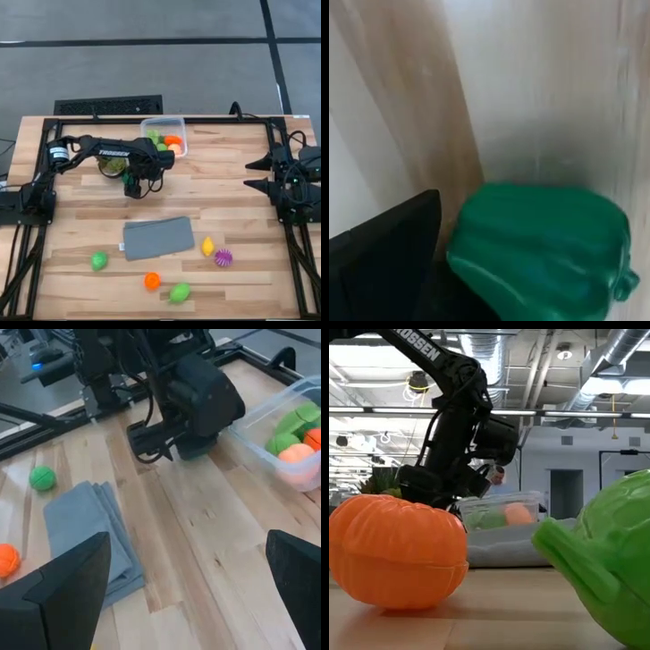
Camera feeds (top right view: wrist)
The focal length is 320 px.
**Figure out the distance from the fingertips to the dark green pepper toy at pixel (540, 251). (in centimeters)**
Roughly 2.4 centimetres.

